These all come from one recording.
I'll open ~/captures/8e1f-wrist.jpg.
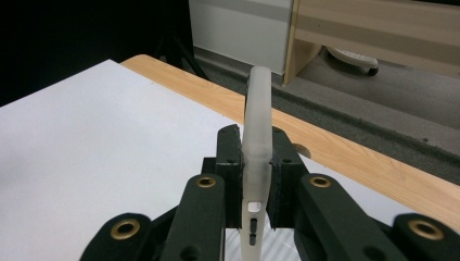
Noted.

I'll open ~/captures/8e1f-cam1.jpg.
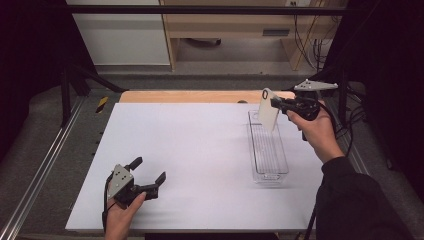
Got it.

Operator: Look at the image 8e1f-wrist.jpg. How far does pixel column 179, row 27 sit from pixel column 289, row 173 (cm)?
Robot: It comes to 162 centimetres.
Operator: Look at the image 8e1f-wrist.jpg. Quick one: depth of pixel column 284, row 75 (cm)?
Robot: Pixel column 284, row 75 sits about 154 centimetres away.
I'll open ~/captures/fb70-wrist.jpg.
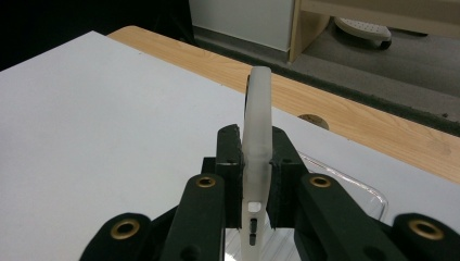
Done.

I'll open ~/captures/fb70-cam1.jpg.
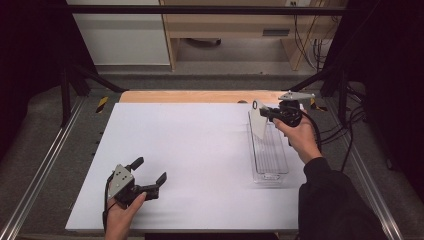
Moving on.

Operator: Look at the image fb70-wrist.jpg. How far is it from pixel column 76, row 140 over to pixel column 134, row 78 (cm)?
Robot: Best guess: 14 centimetres.
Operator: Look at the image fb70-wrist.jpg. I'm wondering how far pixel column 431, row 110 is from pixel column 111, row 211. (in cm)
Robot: Estimated: 140 centimetres.
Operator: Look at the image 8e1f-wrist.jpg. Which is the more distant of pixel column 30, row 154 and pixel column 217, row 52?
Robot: pixel column 217, row 52
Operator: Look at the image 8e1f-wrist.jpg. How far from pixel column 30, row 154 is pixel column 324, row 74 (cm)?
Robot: The distance is about 166 centimetres.
